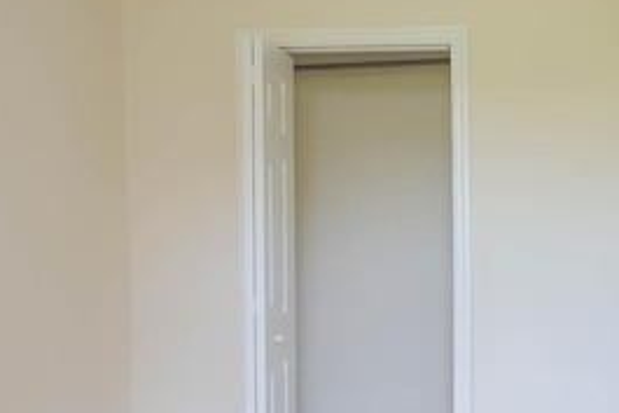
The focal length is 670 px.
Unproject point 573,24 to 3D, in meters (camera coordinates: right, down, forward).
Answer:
(1.08, -0.74, 2.60)

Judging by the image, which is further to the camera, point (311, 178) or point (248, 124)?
point (311, 178)

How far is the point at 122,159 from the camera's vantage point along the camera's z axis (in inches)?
117

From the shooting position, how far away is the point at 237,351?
2.85 meters

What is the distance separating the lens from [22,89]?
2.48 meters

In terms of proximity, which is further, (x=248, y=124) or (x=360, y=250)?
(x=360, y=250)

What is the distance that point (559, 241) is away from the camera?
2580 mm

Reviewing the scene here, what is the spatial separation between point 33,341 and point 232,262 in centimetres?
77

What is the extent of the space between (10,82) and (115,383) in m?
1.21

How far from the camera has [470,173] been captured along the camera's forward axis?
2.67 m

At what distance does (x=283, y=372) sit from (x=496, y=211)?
3.74 feet

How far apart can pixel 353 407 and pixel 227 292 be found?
1000mm

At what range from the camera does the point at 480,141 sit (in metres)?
2.67

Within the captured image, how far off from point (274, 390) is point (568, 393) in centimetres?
121

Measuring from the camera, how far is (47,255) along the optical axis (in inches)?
100

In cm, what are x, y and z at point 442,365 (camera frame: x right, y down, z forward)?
(68, 81, 329)

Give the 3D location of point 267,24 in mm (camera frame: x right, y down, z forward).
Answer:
(-149, -750, 2900)

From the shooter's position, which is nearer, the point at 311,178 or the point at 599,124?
the point at 599,124

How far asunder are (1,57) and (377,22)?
1.34m

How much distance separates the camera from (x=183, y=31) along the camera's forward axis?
2.97 meters

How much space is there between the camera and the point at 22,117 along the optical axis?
2.48m
